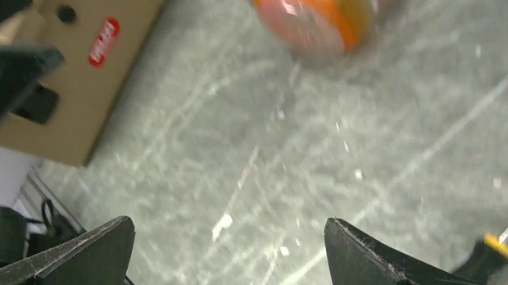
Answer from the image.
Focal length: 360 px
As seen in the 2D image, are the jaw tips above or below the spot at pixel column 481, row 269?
above
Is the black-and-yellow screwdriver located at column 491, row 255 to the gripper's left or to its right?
right
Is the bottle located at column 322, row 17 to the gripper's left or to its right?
right
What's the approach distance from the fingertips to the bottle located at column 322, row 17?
214 millimeters
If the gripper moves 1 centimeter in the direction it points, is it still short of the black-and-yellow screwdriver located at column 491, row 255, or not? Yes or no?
yes
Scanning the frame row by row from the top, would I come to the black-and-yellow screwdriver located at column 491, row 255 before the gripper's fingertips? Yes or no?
no
